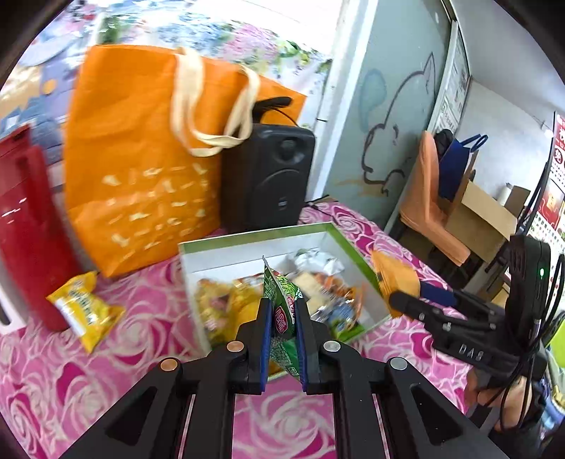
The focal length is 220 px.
Prompt: Suppose something hits the black speaker on the side opposite the orange snack packet at pixel column 392, row 274. Does the black speaker move right or left in the image?
Response: Right.

Prompt: A rope from the camera is just long enough to reach the green pea snack packet at pixel column 281, row 307. Would it reach the orange snack packet at pixel column 392, row 274 too?
Response: No.

Prompt: If the wrist rolled 180 degrees so the camera is upside down, would the black speaker show up to the right or left of the orange snack packet at pixel column 392, row 274?
Response: Right.

Prompt: If a function returns true when its first argument is nearer the camera, does `check(the black speaker, the green pea snack packet at pixel column 281, row 307)` return true?
Response: No.

